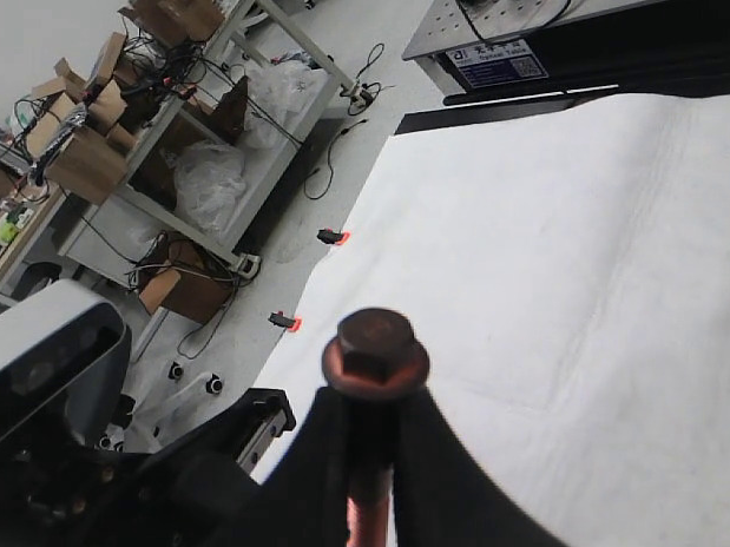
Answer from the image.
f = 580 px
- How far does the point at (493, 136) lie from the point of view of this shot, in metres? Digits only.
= 0.617
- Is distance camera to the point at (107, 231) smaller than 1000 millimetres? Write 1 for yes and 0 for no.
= 0
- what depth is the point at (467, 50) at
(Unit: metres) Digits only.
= 0.670
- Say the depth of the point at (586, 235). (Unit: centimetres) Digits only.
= 47.0
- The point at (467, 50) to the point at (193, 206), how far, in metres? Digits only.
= 1.790
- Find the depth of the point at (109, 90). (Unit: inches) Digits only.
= 77.6
